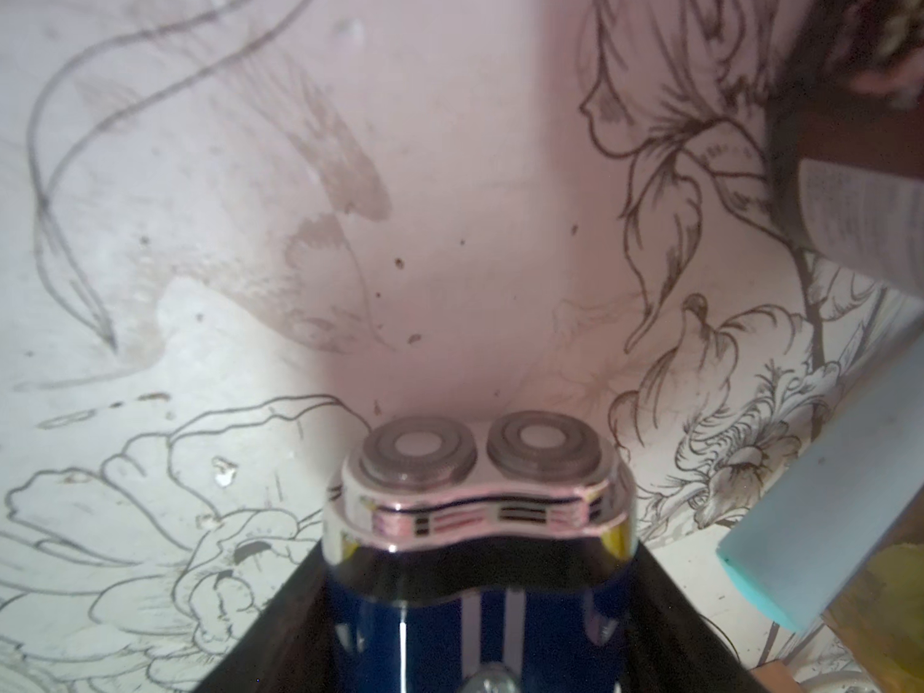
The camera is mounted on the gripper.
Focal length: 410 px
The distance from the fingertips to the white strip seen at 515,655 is 36 mm.
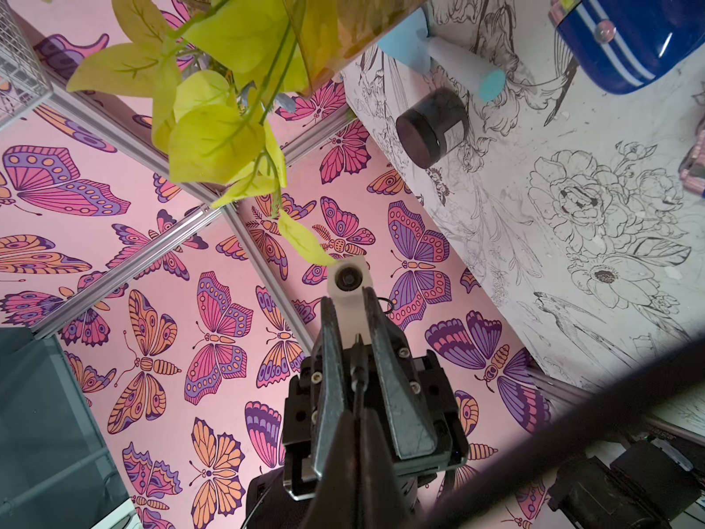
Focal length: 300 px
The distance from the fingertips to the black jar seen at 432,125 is 324 mm.
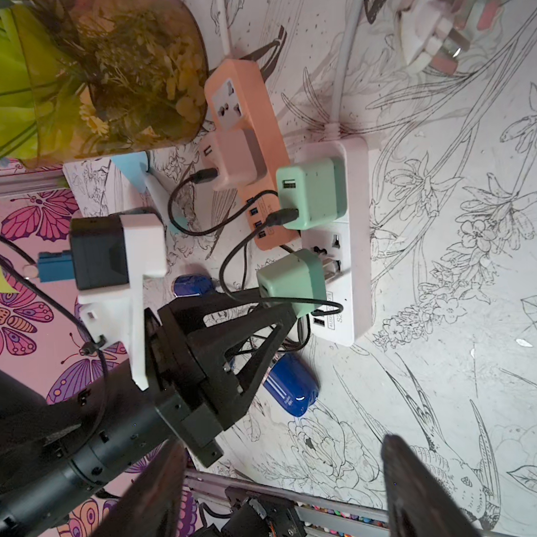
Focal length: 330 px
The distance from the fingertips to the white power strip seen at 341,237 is 184 mm.
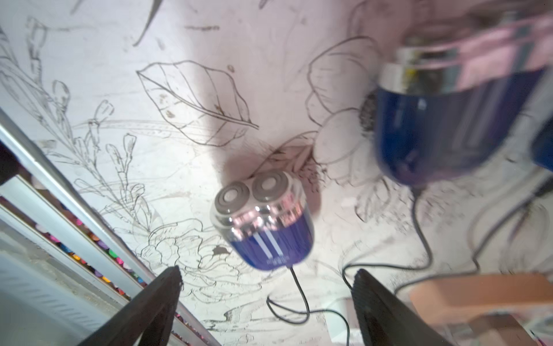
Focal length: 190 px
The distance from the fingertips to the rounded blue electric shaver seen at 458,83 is 106 mm.
